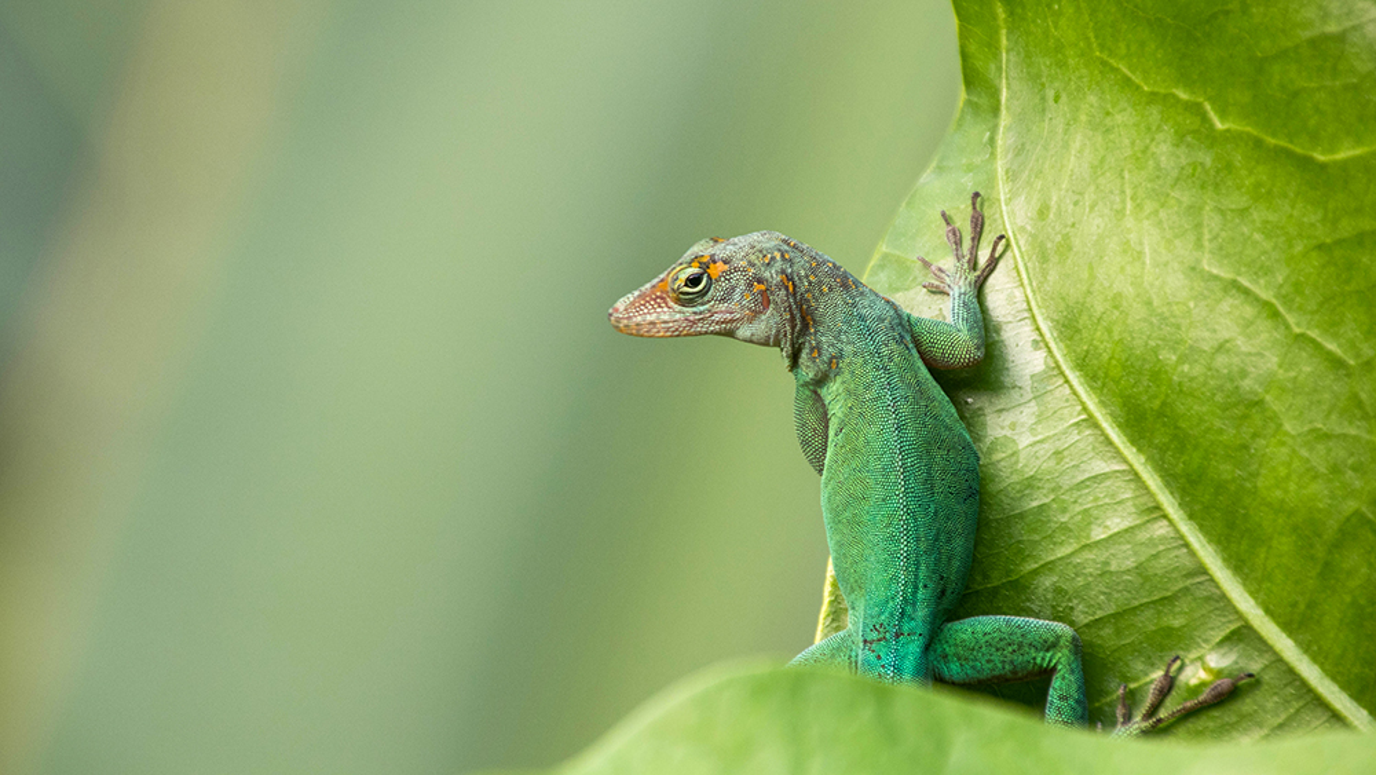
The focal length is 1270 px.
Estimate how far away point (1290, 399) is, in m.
0.086
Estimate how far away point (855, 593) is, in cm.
13.6
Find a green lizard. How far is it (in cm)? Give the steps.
Position in the image: (885, 457)
Opposite edges: (742, 237), (1056, 722)
Size in pixels = √((1056 − 742)² + (722 − 237)²) = 578 px
Physical size ≈ 6.2 cm
Distance = focal length × physical size ÷ size in pixels = 1270 × 6.2 ÷ 578 = 13.6 cm
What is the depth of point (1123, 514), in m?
0.100
